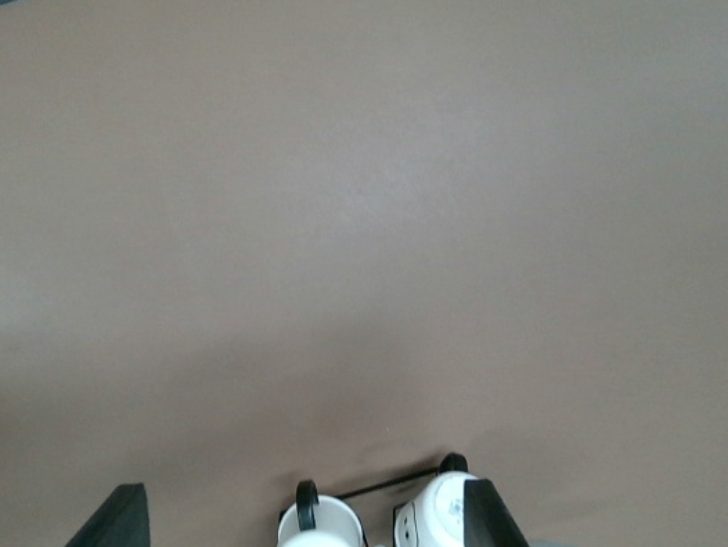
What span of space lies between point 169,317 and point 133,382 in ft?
0.299

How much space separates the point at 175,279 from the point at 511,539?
1.864ft

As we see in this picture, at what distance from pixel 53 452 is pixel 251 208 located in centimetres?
38.2

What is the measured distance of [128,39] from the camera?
59.9 cm

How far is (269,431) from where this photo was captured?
25.19 inches

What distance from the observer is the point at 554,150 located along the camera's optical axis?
640 millimetres

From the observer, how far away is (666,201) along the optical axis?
0.652 metres

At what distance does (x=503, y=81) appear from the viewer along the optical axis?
63.1 cm

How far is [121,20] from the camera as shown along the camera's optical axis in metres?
0.597

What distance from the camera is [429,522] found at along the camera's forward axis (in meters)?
0.491

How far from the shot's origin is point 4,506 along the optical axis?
62.3 cm

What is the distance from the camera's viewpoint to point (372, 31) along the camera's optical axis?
0.617m

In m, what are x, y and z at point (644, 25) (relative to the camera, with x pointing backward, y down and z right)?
(-0.637, -0.285, 0.322)

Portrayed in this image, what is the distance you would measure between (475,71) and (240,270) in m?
0.356

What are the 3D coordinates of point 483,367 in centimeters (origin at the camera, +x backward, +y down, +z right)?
(-65.1, 11.5, 14.5)

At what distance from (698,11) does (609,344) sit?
0.396 m

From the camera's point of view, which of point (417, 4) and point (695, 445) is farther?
point (695, 445)

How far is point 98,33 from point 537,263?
22.39 inches

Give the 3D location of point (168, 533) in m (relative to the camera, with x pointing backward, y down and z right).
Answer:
(-0.639, 0.323, -0.243)
